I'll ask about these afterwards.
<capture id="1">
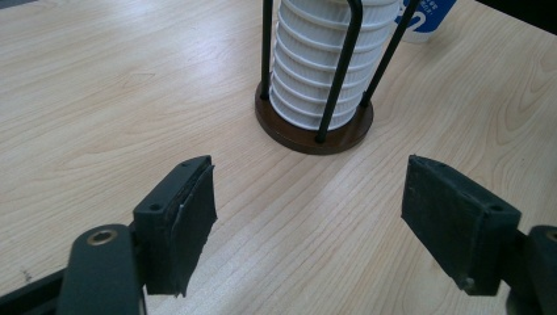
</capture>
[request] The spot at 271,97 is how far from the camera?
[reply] It's 24.4 cm away.
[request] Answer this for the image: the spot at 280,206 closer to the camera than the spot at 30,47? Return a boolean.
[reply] True
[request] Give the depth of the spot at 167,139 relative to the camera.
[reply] Roughly 22.8 cm from the viewpoint.
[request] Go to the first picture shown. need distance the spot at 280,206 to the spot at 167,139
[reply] Roughly 10.6 cm in a straight line.
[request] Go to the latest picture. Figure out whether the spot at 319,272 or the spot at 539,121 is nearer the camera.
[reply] The spot at 319,272 is in front.
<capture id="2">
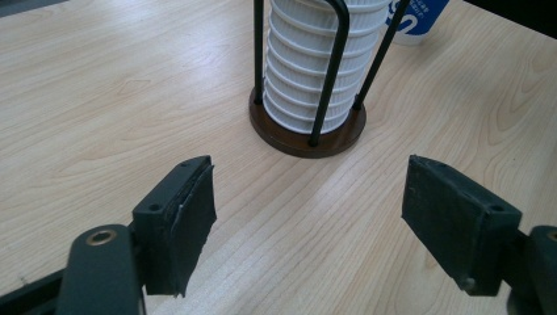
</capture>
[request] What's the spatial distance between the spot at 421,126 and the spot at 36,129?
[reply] Best guess: 33.7 cm.
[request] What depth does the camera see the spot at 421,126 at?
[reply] About 27.6 cm.
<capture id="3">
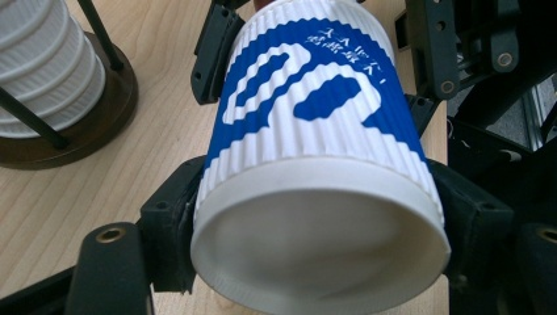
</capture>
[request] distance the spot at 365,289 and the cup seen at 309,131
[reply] Best guess: 4.9 cm.
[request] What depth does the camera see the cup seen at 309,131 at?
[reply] Somewhere near 5.8 cm.
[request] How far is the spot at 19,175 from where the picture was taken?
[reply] 16.8 cm or so.
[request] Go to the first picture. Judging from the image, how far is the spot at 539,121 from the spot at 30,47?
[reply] 51.5 cm
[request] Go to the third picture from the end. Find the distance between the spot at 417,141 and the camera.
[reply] Approximately 25.7 cm.
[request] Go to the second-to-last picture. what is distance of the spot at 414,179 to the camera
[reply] Approximately 9.5 cm.
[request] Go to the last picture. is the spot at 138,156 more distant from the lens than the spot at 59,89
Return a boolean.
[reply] True
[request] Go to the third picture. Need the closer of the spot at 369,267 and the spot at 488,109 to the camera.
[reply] That would be the spot at 369,267.
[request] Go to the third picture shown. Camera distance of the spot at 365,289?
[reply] Approximately 7.8 cm.
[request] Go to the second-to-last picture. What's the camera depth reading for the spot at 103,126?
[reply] Approximately 23.7 cm.
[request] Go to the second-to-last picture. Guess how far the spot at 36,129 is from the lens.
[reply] About 22.8 cm.
